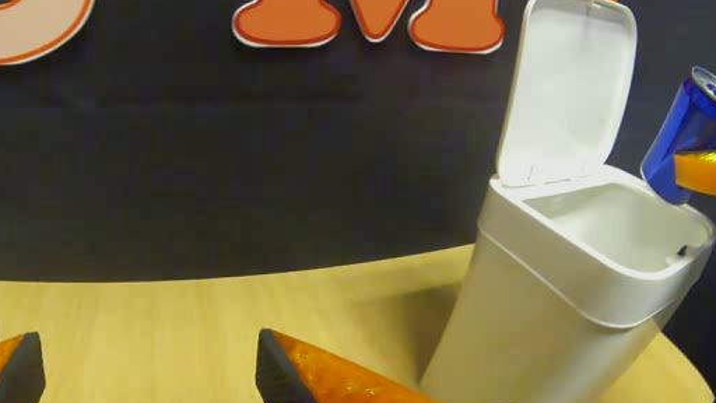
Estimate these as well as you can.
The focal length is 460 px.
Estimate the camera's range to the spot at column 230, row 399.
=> 44.2 centimeters
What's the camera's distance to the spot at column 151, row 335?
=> 49.7 centimeters
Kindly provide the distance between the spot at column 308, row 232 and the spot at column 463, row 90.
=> 30.2 centimeters
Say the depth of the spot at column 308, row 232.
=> 61.8 centimeters
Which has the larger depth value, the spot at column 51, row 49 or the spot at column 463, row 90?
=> the spot at column 463, row 90
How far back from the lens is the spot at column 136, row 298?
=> 54.3 centimeters
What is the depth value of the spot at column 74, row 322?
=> 47.3 centimeters
